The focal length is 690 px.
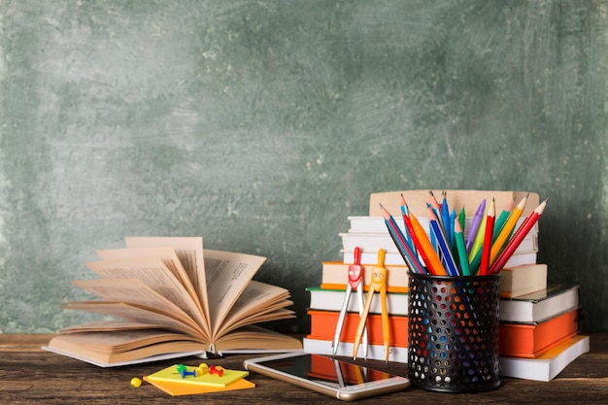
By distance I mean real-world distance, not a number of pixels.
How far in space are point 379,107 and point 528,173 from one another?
324 millimetres

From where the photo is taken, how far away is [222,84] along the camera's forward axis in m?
1.40

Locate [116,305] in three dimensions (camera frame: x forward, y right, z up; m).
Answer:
(1.07, -0.29, -0.16)

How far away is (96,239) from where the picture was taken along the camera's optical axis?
4.57 ft

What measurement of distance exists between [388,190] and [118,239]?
1.83 ft

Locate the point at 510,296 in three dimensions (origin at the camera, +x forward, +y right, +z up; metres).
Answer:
(0.96, 0.29, -0.13)

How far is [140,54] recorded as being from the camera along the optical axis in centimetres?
140

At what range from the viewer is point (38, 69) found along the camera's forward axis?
1393 millimetres

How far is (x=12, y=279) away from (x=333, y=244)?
0.65 m

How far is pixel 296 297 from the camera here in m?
1.39

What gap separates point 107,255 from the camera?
1.24 meters

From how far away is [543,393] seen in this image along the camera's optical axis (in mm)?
868

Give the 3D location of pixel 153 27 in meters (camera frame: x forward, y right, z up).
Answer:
(1.40, -0.31, 0.36)

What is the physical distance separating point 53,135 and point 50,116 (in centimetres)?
4

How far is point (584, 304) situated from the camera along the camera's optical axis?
136cm

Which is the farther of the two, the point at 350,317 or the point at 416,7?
the point at 416,7

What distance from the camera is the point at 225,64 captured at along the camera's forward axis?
4.58 feet

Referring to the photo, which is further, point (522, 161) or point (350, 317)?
point (522, 161)

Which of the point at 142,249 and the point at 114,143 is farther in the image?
the point at 114,143

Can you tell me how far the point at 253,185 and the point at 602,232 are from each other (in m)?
0.70

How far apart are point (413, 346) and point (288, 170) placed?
580 millimetres
